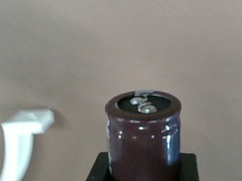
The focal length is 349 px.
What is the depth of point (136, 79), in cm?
25.6
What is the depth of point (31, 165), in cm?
27.1
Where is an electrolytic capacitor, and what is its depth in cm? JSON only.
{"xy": [143, 141], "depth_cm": 12.7}
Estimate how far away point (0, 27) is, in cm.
24.8
